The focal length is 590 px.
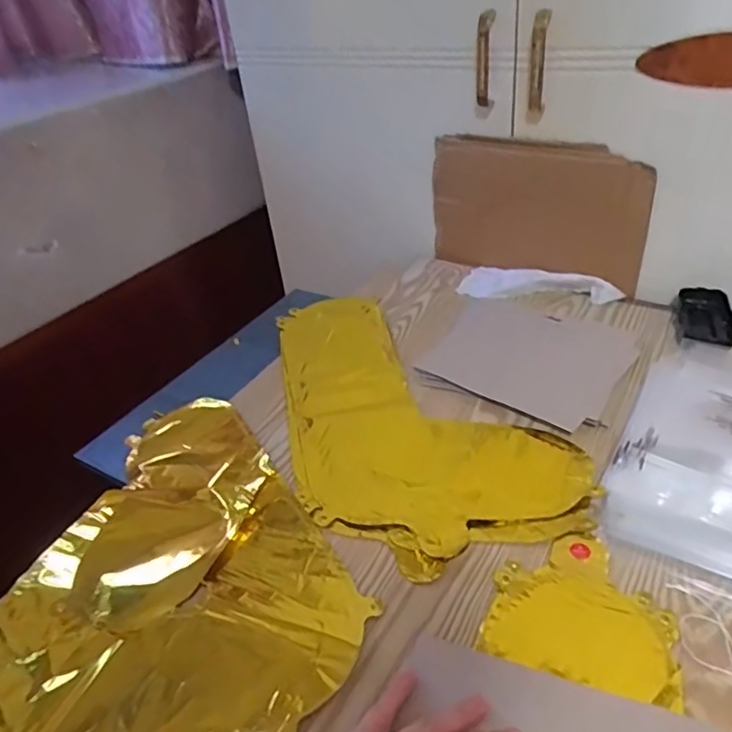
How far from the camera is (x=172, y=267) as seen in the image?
3.498 ft

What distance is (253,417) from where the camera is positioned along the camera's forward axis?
0.639 metres

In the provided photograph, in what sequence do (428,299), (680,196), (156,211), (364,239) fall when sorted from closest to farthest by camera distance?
(680,196) < (428,299) < (156,211) < (364,239)

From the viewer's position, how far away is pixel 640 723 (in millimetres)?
363

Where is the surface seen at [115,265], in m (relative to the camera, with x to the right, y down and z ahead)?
(-0.449, -0.180, 1.059)

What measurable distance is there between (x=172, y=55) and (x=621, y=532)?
121.8 centimetres

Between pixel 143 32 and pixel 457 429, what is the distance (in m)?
1.122

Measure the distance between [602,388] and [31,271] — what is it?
818 mm

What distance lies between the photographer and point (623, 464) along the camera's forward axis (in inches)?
20.37

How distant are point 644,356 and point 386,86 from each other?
36.26 inches

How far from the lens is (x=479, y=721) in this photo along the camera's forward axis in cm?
36.5

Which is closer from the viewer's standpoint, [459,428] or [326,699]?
[326,699]

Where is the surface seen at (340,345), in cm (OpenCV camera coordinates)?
(-3.2, -2.5, 72.9)

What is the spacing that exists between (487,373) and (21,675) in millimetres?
494

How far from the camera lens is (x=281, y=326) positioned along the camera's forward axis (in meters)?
0.771

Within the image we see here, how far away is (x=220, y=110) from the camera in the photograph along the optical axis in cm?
114.6

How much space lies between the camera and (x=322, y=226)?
126.1 centimetres

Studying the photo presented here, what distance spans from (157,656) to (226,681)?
0.060m

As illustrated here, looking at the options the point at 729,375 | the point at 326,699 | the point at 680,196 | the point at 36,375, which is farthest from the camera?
the point at 36,375

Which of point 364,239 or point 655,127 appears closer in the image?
point 655,127

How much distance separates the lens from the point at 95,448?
0.658 m

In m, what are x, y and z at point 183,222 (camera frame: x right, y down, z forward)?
(-0.372, -0.293, 1.206)

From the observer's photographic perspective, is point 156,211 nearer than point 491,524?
No
